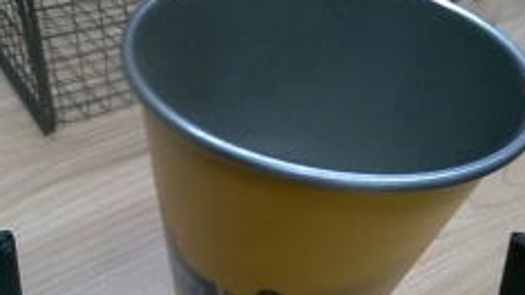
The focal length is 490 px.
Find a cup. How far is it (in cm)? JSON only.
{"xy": [340, 97], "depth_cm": 14.6}
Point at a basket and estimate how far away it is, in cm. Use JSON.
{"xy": [50, 1], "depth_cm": 35.5}
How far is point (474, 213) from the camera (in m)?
0.23
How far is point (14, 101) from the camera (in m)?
0.27
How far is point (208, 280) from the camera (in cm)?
11.4
